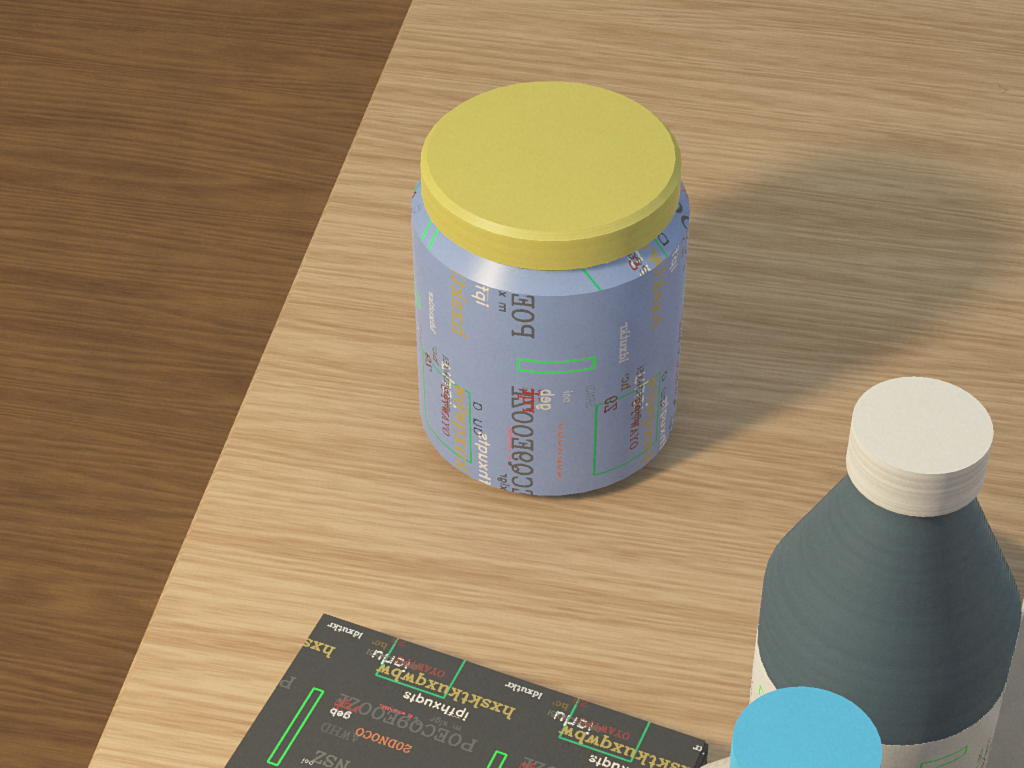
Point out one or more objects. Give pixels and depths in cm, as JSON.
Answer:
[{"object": "bottle", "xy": [900, 582], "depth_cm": 46.6}]

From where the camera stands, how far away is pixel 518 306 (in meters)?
0.632

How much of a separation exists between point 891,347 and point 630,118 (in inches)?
5.81

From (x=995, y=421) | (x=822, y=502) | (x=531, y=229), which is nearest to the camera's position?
(x=822, y=502)

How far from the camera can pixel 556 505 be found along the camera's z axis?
691 millimetres

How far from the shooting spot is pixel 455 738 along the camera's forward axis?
0.598 metres

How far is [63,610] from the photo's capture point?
167.3 centimetres

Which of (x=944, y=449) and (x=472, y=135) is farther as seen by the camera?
(x=472, y=135)

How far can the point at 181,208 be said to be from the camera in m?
2.042

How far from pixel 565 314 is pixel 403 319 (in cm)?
13.6

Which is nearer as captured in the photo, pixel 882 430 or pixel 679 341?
pixel 882 430

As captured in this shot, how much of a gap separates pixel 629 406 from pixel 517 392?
38 mm

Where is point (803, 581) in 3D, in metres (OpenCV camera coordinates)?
(0.066, 0.045, 0.481)

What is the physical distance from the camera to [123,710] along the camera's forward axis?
2.068 ft

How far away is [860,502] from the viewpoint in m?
0.467

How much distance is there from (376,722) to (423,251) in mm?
144

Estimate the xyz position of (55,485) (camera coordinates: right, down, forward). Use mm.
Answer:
(-379, 84, 1773)

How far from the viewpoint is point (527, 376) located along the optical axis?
65.1 cm
